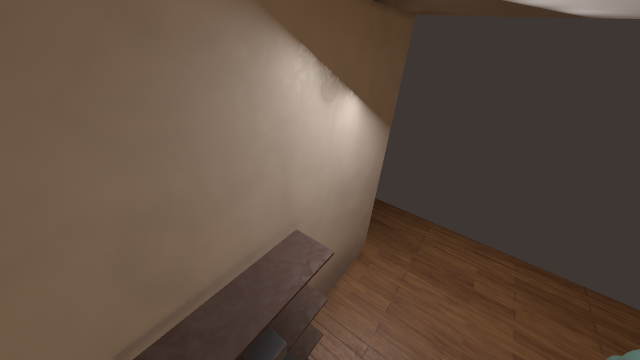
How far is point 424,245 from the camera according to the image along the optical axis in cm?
331.9

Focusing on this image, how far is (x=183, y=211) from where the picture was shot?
2.759ft

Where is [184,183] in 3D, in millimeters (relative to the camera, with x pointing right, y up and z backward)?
(-457, -12, -807)

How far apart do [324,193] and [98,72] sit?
1.30 m

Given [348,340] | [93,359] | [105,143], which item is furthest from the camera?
[348,340]

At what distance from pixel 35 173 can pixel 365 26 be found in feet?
4.86

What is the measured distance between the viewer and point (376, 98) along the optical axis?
71.68 inches

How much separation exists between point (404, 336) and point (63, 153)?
2706 mm

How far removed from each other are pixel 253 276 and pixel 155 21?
100.2cm

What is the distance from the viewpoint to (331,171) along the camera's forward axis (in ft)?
5.40

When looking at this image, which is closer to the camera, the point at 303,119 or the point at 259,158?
the point at 259,158

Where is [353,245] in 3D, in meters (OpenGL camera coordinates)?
(0.383, -0.750, -2.737)

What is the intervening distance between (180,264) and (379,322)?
2143 millimetres

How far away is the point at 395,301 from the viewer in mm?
2576

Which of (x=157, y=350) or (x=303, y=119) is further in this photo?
(x=303, y=119)

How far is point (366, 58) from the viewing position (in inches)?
58.61

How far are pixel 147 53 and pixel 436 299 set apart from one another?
3.11 metres

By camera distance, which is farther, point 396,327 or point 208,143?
point 396,327

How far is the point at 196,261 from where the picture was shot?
96.7 cm

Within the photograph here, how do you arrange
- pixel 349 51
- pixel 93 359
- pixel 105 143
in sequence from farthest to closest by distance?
pixel 349 51, pixel 93 359, pixel 105 143

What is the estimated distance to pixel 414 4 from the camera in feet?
4.46

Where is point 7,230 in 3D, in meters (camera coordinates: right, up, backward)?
(-0.675, -0.109, -0.516)

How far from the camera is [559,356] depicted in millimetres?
2212
